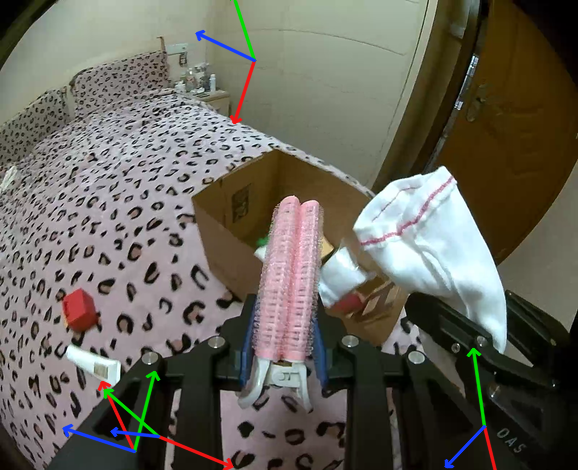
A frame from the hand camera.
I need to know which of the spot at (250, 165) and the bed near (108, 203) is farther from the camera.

the bed near (108, 203)

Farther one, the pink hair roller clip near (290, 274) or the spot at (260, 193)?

the spot at (260, 193)

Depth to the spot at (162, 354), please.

25.2 centimeters

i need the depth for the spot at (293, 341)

8.7 centimeters

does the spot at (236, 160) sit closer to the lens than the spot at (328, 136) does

yes

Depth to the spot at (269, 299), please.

9.2 centimeters

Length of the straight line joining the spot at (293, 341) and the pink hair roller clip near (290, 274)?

2.9 centimeters

